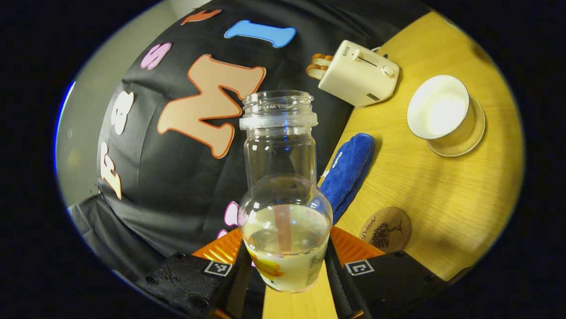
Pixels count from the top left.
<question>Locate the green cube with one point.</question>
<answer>Not in the image</answer>
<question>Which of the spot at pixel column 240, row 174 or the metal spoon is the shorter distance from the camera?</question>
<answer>Not visible</answer>
<question>how far away is the spot at pixel column 390, row 93 from the camera in this shot
(Unit: cm) Digits only.</question>
<answer>24.3</answer>
<question>Is the spot at pixel column 280, row 138 more remote from the camera than the toaster?</question>
<answer>No</answer>
<question>Which one is closer up, the round brown coaster or the spot at pixel column 370, row 175?</question>
<answer>round brown coaster</answer>
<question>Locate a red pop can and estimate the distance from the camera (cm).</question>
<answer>Can't see any red pop can</answer>
